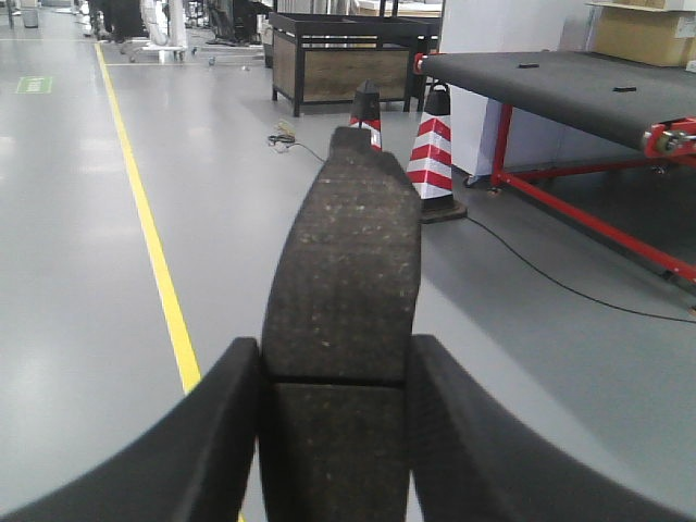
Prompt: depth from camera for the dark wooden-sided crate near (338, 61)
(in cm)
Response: 429.1 cm

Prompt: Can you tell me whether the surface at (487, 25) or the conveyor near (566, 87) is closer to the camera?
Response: The conveyor near (566, 87)

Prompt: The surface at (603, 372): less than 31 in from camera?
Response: No

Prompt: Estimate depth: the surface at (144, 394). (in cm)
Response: 149.6 cm

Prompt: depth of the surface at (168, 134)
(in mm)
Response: 3694 mm

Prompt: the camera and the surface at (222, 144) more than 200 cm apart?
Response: Yes

